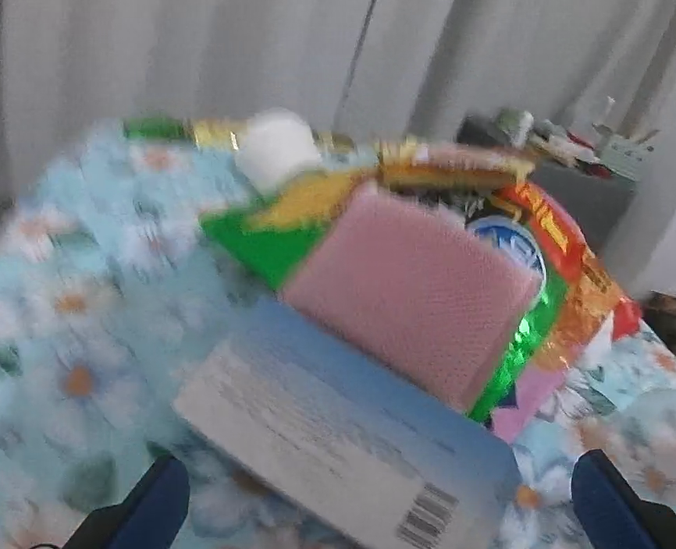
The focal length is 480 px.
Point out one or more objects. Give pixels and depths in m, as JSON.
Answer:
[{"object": "white barcoded carton", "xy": [349, 448], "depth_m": 0.198}]

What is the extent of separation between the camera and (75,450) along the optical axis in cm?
19.2

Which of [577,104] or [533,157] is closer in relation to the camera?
[533,157]

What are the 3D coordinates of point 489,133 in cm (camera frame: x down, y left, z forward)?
(-41.9, -42.9, 131.4)

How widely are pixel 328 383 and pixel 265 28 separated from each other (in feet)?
3.50

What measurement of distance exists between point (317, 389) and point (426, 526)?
0.08 m

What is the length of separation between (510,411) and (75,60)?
3.973ft

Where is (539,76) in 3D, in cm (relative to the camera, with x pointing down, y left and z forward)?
(-66.1, -63.1, 137.3)

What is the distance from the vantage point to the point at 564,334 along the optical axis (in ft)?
0.93

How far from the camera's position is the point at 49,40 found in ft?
3.03

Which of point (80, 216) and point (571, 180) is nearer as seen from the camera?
point (80, 216)

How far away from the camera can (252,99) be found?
1.15m

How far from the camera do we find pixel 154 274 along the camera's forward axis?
1.019ft

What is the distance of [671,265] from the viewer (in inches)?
57.87

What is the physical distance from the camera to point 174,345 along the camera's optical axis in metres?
0.26

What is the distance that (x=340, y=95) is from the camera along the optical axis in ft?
3.98

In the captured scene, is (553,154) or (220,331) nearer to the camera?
(220,331)

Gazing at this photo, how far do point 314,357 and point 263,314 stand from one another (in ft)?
0.12
